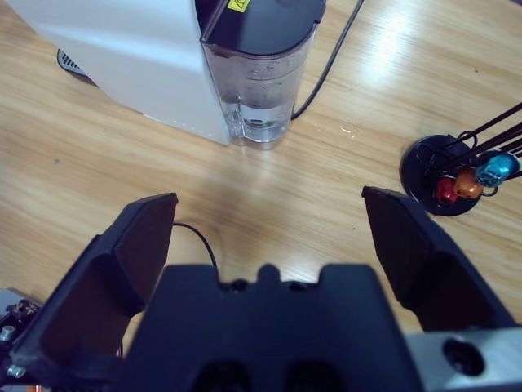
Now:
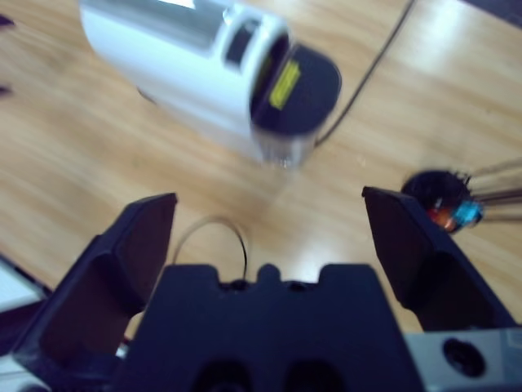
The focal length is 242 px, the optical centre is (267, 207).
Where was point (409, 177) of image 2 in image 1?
[408, 147]
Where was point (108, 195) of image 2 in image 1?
[19, 206]
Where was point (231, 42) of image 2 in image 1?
out of view
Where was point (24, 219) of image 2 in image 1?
out of view
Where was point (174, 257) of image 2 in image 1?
hidden
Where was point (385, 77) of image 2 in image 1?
[361, 40]
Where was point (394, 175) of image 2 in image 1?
[390, 148]
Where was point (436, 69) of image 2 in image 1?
[414, 29]
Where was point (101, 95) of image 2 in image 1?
[15, 82]
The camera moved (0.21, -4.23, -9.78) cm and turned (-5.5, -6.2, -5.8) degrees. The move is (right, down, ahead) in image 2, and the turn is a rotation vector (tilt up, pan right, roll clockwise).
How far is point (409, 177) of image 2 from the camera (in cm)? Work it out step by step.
Match in image 1: (408, 147)
Lens distortion: small
With the camera's turn undone = (408, 147) rotated by (5.5, 6.2, 5.8) degrees = (458, 134)
Shift in x = 458 - 409 = 49 px
Pixels from centre = 458 - 267 = 191 px
Depth = (focal length * move right - pixels from centre * move ahead) / shift = (242 * 0.21 - 191 * (-9.78)) / 49 = (50.82 - (-1867.98)) / 49 = 1918.8 / 49 = 39.2 cm
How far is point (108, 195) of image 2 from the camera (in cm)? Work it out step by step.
Match in image 1: (19, 206)
Lens distortion: too large to triangulate
Depth by eye ≈ 43.7 cm
